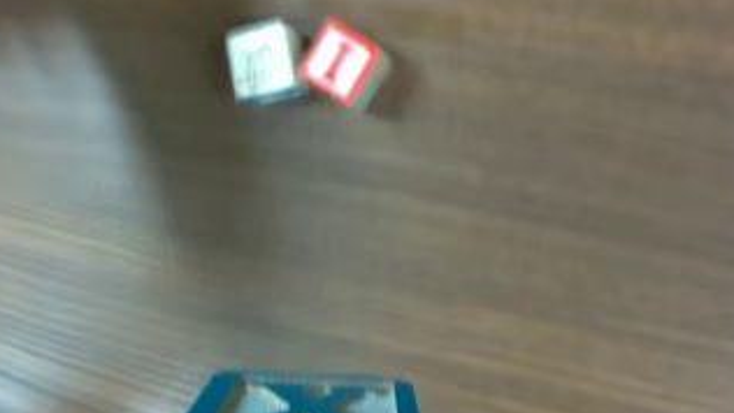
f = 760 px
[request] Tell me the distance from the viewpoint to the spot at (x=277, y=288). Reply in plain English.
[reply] 15 inches, roughly.
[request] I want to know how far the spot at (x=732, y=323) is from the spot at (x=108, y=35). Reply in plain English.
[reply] Roughly 14 inches in a straight line.
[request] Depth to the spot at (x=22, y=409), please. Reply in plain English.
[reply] Roughly 17 inches from the viewpoint.
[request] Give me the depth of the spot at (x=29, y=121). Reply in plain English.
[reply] About 16 inches from the camera.
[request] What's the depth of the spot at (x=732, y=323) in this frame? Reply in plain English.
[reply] I'd estimate 14 inches.
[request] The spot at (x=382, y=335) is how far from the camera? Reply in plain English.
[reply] It's roughly 15 inches from the lens.
